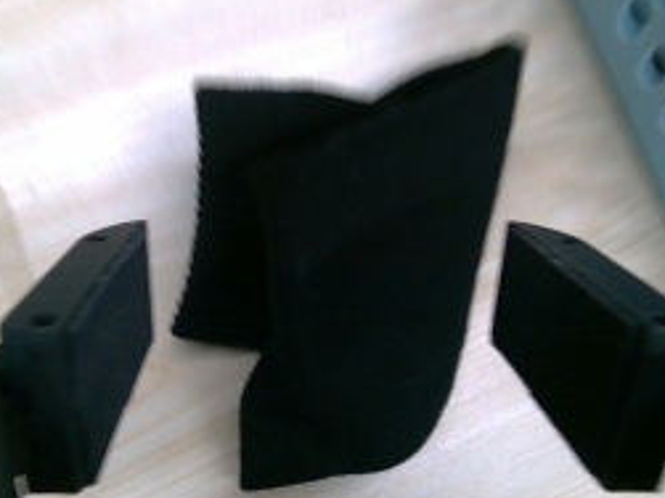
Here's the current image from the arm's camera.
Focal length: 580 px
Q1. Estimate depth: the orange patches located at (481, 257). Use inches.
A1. orange patches not found

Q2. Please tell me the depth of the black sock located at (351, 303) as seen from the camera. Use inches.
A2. 6.2 inches

